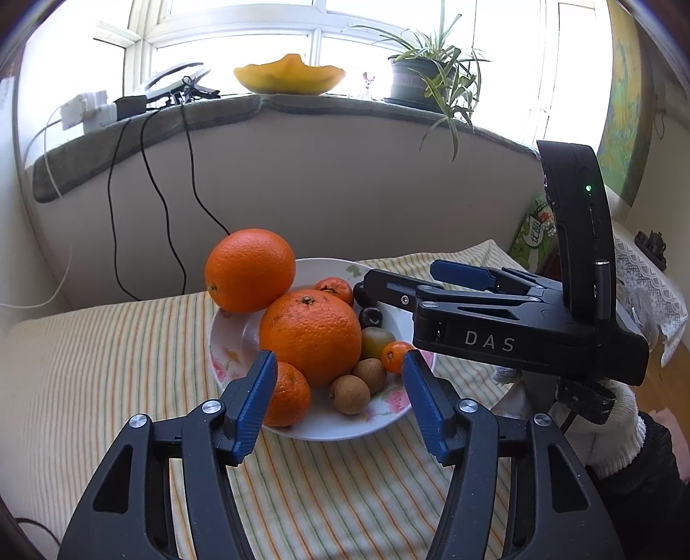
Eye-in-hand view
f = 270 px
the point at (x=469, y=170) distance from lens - 473 millimeters.
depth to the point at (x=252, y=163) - 335 millimeters.
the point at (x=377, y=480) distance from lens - 141 millimeters.
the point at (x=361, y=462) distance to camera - 150 millimeters.
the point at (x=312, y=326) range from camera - 161 millimeters.
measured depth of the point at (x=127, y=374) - 169 millimeters.
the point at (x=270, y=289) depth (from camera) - 184 millimeters.
